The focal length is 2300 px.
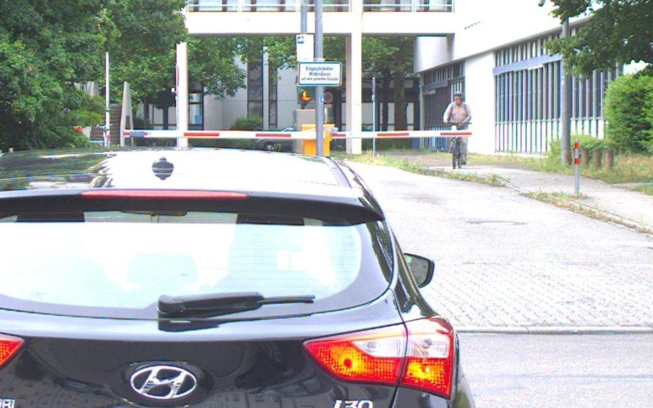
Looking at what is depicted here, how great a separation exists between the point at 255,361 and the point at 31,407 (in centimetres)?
57

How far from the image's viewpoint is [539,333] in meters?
18.0

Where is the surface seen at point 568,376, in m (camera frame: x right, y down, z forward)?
(1.50, 1.07, 14.42)

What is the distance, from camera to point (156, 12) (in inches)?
2303

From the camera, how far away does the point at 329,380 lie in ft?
19.1

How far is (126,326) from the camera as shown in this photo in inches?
233

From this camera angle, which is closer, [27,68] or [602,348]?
[602,348]

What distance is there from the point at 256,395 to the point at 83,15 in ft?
156

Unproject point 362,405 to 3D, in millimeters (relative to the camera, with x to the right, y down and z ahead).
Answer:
(89, 506, 5833)

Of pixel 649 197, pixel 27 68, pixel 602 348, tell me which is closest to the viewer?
pixel 602 348

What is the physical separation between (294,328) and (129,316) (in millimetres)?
576

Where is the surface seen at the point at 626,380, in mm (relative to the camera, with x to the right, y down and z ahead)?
(1842, 1076, 14330)

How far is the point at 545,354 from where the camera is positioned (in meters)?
16.1

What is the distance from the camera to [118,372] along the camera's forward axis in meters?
5.68

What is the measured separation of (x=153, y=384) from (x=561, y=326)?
12.9 m

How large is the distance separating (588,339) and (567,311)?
187 cm

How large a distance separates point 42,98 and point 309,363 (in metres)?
45.1

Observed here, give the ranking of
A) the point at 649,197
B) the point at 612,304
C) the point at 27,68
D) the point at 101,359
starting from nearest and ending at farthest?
the point at 101,359 → the point at 612,304 → the point at 649,197 → the point at 27,68

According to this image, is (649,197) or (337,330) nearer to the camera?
(337,330)

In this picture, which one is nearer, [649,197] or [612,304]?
[612,304]

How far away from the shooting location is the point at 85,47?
171 feet

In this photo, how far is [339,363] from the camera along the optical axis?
5.80m

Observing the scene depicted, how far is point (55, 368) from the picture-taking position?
227 inches
